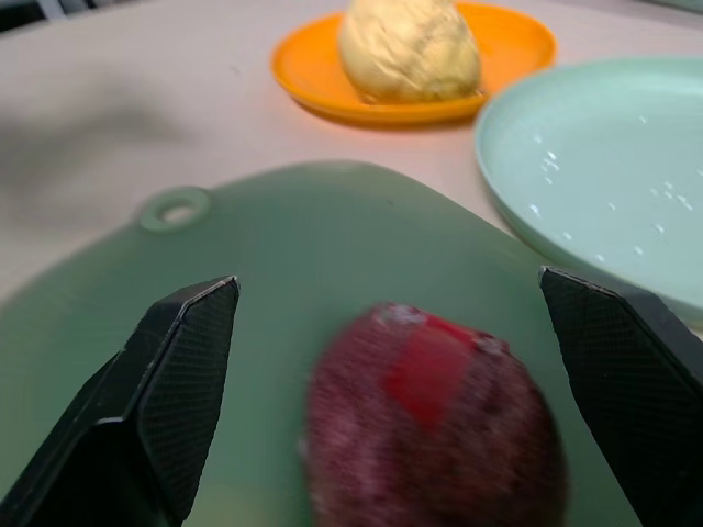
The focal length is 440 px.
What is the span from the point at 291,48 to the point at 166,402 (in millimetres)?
343

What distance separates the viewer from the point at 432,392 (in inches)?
3.25

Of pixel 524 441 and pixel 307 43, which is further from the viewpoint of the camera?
pixel 307 43

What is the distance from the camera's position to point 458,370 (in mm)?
86

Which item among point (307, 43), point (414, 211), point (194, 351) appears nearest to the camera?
point (194, 351)

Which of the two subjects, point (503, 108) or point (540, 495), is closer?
point (540, 495)

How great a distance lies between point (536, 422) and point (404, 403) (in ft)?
0.089

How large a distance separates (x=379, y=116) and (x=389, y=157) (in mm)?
30

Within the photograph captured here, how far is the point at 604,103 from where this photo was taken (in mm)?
248

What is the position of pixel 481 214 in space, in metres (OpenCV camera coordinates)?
(0.062, -0.022, 0.198)

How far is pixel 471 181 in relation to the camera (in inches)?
8.58

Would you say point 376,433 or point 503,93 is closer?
point 376,433

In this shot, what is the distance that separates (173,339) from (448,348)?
0.055 metres

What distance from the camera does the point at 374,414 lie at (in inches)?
3.29

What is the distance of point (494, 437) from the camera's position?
79mm

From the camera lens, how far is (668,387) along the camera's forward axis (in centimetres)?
6.1

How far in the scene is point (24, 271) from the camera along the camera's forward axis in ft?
0.659

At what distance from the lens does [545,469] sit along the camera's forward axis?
3.24 inches

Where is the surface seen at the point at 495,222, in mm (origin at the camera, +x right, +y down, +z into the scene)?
(67, -18, 194)

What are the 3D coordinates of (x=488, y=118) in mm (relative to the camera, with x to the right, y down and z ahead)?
(77, -79, 234)

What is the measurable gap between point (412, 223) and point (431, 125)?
9.7cm

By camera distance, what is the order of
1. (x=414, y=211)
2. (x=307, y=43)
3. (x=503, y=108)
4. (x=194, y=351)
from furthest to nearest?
(x=307, y=43)
(x=503, y=108)
(x=414, y=211)
(x=194, y=351)
